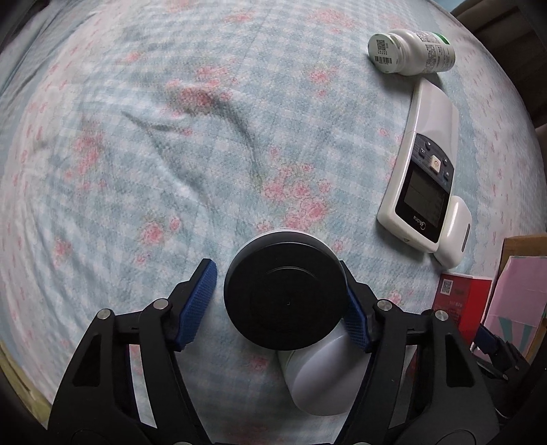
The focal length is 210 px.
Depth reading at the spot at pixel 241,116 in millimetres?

It's about 125mm away.

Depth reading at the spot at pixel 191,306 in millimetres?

It's about 78mm away.

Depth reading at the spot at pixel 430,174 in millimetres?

It's about 122mm away.

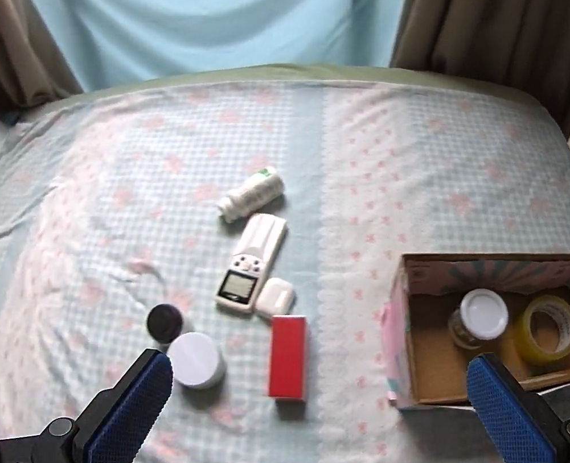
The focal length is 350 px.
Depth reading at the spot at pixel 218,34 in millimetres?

It's about 956mm away.

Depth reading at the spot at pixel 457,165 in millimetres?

It's about 586mm away.

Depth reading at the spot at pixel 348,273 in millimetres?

It's about 495mm away.

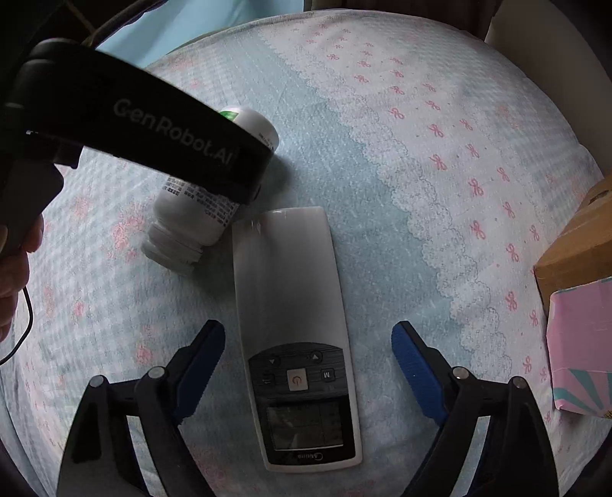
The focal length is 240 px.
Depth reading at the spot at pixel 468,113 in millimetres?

It's about 168mm away.

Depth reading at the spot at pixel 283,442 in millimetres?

It's about 100mm away.

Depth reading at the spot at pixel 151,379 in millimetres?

It's about 64mm away.

